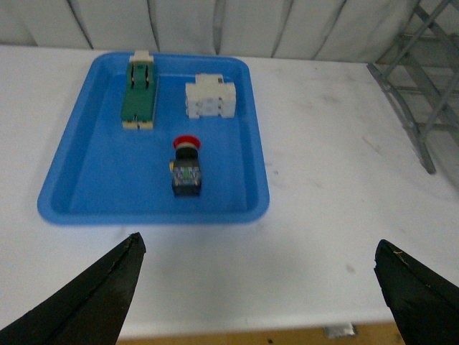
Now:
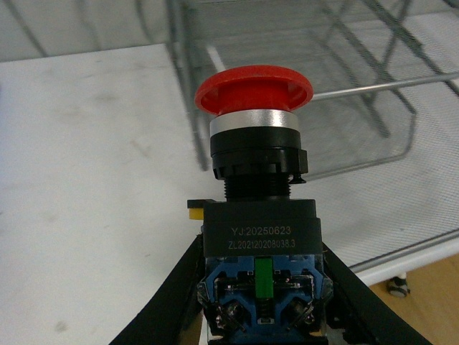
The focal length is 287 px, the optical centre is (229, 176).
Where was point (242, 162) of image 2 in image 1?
moved
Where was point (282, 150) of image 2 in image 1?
moved
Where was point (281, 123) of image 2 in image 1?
moved
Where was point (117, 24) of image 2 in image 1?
[246, 36]
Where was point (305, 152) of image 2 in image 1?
moved
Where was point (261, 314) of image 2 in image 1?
moved
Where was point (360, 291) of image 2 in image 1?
on the gripper
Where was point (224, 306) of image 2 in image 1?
moved
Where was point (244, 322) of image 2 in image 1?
moved
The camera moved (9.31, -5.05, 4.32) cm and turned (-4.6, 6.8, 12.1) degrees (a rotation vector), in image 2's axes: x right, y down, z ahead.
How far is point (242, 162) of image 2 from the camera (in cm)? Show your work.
In image 1: it moved, so can't triangulate
Depth by eye ≈ 7.6 cm
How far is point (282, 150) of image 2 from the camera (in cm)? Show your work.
In image 1: it moved, so can't triangulate
Depth by eye ≈ 7.7 cm
